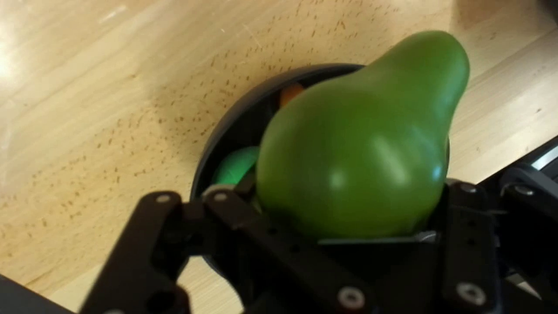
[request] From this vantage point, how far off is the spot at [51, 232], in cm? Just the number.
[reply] 23.7
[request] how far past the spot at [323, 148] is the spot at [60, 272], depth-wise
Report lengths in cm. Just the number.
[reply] 15.0
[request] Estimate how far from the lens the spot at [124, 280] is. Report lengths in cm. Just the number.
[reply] 7.7
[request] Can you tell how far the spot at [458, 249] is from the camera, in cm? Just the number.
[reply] 8.1
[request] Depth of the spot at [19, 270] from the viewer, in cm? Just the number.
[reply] 24.4
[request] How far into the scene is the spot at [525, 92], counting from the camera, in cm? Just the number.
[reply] 27.9
